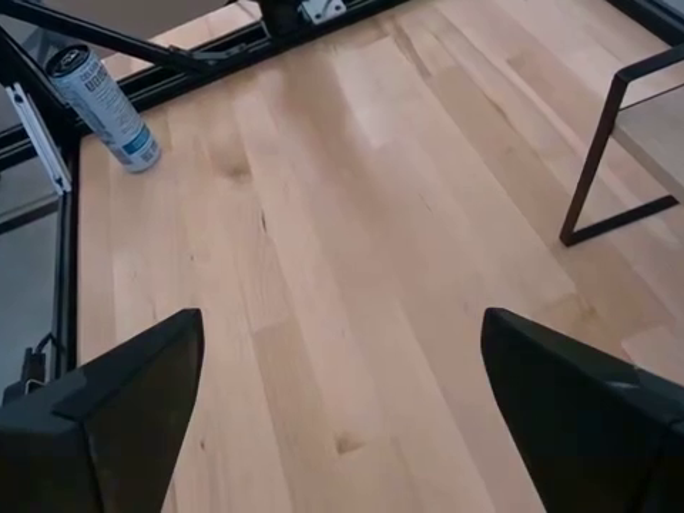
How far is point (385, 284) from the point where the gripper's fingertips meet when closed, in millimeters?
334

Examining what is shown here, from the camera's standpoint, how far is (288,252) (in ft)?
1.578

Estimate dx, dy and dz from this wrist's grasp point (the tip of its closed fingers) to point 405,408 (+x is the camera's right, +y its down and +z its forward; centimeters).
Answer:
(5.0, 10.4, 27.1)

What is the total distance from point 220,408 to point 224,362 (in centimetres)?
4.2

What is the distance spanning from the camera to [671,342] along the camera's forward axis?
37.4 cm

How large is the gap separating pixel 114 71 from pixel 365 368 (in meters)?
0.640

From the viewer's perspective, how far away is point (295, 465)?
371 millimetres

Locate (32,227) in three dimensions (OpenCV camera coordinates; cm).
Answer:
(-126.0, -11.9, 177.4)

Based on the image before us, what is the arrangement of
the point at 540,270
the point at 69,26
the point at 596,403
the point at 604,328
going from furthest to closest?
the point at 69,26
the point at 540,270
the point at 604,328
the point at 596,403

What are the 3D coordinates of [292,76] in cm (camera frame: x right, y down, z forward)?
(-6.9, -24.8, 63.4)

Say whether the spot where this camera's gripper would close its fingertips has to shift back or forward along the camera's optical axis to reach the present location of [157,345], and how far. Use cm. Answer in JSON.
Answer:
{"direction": "back", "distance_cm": 3.1}

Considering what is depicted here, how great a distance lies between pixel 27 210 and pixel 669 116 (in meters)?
2.157

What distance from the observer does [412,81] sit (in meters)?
0.580

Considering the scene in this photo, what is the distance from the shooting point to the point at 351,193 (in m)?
0.506

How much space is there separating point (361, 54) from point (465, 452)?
1.651 feet

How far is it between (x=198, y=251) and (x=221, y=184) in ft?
0.312

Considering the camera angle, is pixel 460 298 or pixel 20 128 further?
pixel 20 128

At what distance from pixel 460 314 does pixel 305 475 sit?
0.186 m

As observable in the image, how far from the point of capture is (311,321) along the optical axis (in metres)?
0.435

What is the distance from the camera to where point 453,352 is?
398 millimetres

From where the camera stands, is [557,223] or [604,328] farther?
[557,223]

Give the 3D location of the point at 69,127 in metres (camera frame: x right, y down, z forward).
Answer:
(-0.404, -0.191, 0.651)

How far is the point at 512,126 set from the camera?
0.513 m

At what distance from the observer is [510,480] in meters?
0.343

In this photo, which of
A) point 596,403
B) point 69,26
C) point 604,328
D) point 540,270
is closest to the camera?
point 596,403

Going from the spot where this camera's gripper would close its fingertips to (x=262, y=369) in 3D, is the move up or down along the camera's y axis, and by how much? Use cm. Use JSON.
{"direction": "down", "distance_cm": 8.5}
